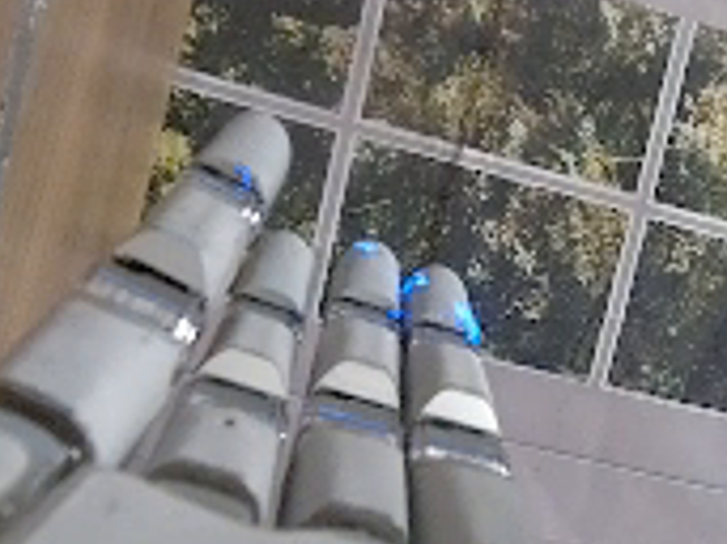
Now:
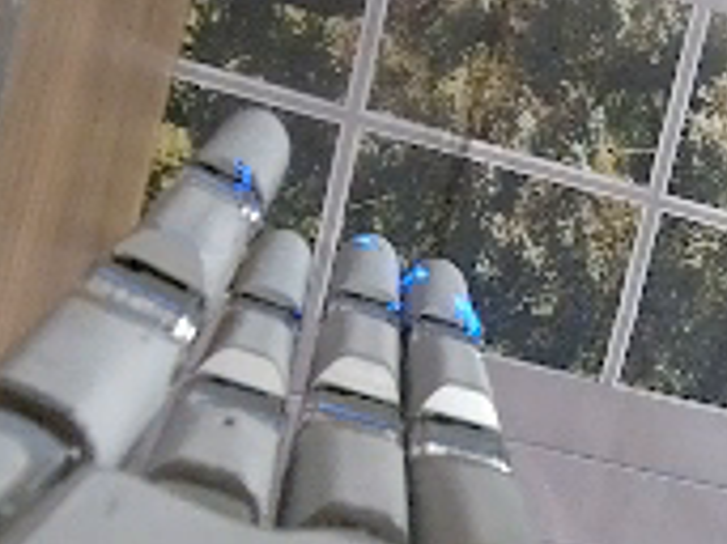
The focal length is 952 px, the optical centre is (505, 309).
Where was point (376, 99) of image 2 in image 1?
[371, 108]
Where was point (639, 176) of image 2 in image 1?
[627, 183]
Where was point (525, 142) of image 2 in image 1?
[516, 150]
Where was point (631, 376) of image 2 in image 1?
[617, 377]
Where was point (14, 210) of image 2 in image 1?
[27, 220]
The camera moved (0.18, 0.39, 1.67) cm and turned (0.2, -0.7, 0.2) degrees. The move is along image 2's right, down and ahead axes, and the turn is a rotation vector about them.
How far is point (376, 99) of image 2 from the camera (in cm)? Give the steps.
Match in image 1: (371, 108)
Lens distortion: small, but non-square pixels can throw off triangulation
Estimated depth ≈ 57.7 cm
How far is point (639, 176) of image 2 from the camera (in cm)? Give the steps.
Match in image 1: (627, 183)
Lens distortion: small, but non-square pixels can throw off triangulation
Estimated depth ≈ 60.8 cm
